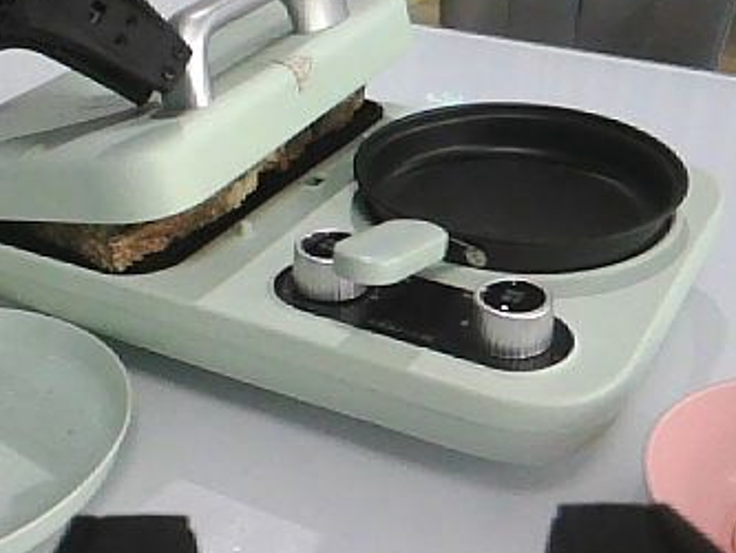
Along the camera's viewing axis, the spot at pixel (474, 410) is 41.5cm out.
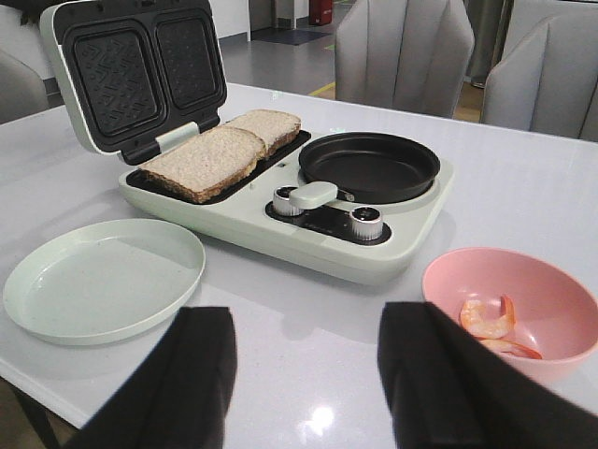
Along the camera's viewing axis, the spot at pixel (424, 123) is 87.2cm out.
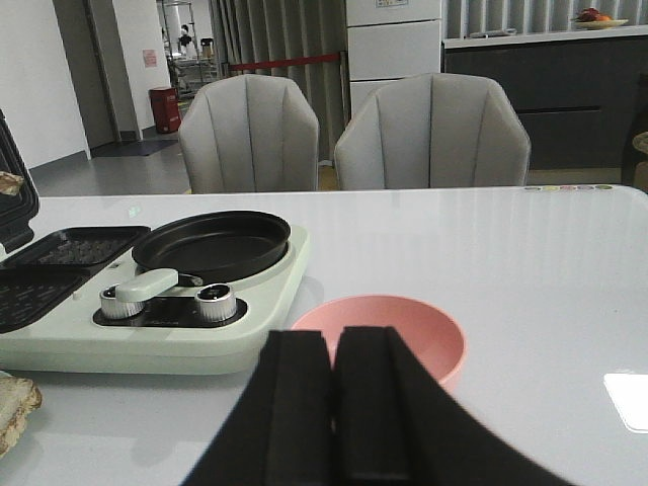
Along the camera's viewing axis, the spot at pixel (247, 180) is 186.5cm out.
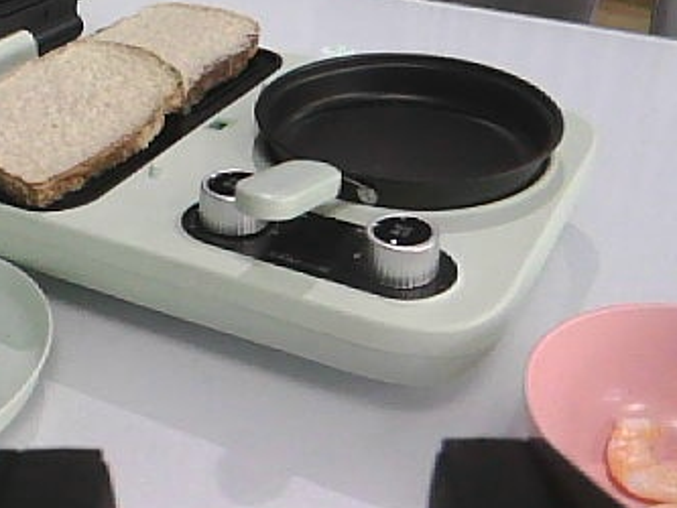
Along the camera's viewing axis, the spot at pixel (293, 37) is 86.4cm out.
